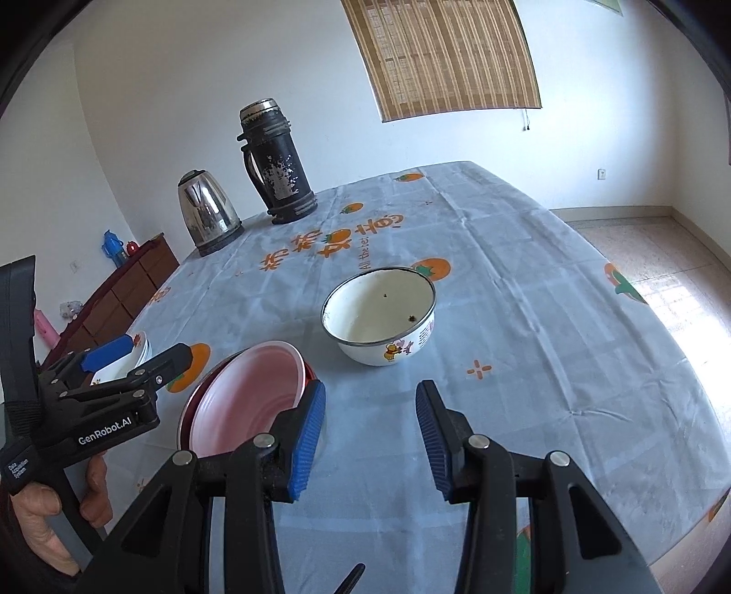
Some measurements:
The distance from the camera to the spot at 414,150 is 165 centimetres.
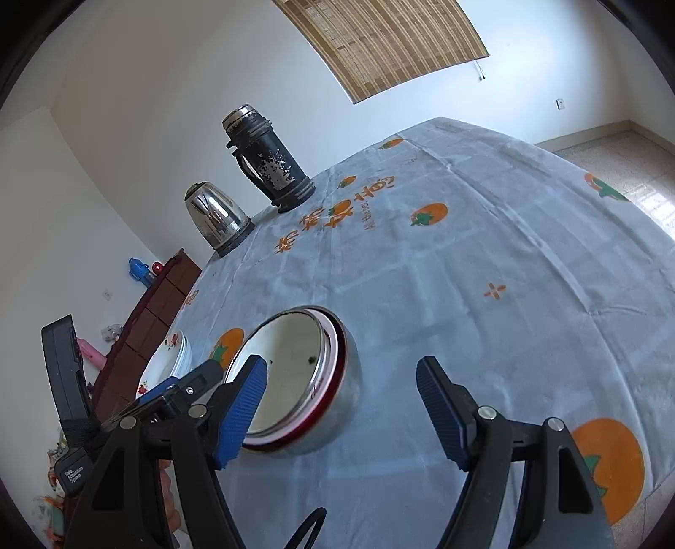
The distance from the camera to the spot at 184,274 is 230 centimetres.
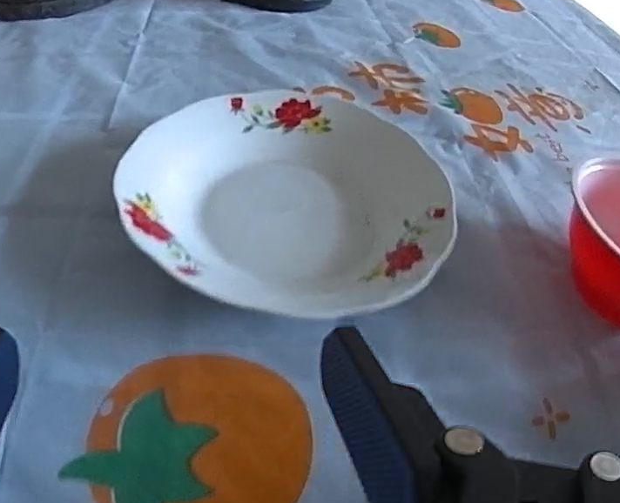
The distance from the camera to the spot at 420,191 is 29 centimetres.
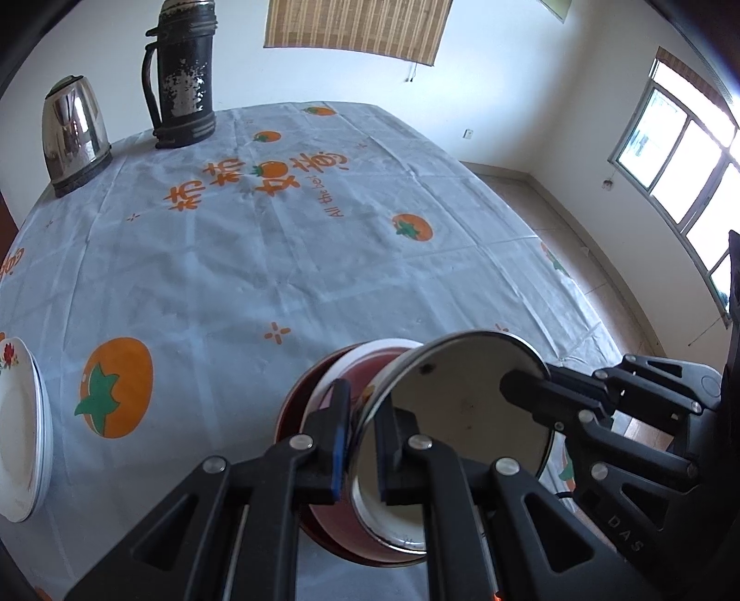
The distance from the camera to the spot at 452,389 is 14 centimetres.
